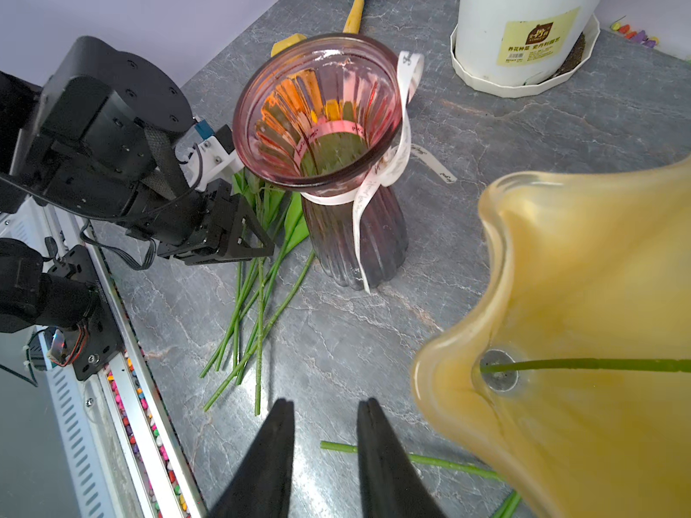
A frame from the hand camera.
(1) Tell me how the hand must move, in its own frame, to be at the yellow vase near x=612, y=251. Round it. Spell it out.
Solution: right twelve centimetres, up three centimetres, forward five centimetres
